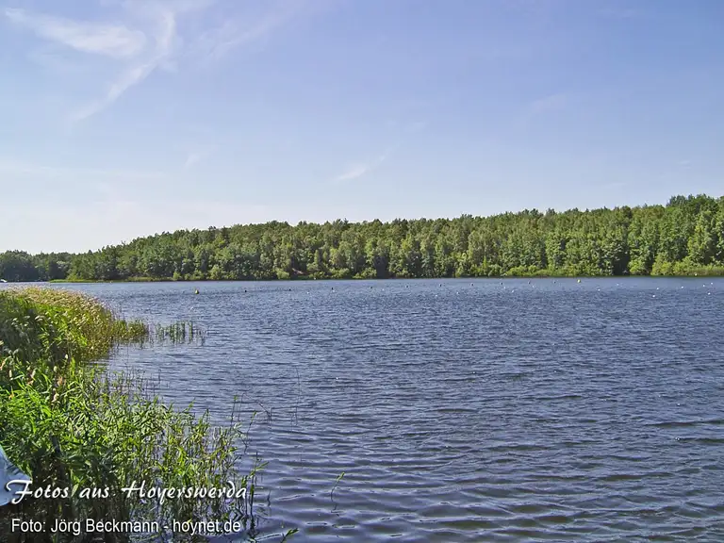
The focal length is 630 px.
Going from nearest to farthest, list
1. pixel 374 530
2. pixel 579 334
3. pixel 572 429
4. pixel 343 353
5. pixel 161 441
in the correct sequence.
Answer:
pixel 374 530 → pixel 161 441 → pixel 572 429 → pixel 343 353 → pixel 579 334

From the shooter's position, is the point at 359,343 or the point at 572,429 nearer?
the point at 572,429

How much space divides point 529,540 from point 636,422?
756 cm

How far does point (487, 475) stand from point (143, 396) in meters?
10.5

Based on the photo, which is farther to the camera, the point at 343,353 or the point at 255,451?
the point at 343,353

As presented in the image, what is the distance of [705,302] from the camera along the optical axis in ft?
189

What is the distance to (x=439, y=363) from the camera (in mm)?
24547

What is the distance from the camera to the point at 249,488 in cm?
1077

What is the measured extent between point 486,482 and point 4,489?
26.1 ft

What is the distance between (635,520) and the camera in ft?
31.9

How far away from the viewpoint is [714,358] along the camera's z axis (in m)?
24.5

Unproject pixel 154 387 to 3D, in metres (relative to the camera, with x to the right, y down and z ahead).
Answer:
(-6.40, 3.59, 19.41)

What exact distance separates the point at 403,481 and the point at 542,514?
2588 mm

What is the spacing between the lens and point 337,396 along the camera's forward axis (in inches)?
739

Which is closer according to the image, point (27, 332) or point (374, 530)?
point (374, 530)

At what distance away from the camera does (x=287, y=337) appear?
115ft

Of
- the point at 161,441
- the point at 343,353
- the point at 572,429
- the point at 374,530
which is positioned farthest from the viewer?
the point at 343,353

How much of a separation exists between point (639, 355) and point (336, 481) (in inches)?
721

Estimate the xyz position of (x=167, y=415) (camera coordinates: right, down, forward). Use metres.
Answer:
(-3.44, 2.54, 11.14)

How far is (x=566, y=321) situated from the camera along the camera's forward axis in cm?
4047

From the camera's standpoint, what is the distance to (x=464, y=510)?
33.3 feet

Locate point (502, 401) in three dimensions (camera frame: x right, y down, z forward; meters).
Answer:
(3.98, 3.66, 17.78)

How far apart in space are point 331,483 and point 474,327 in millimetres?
27648
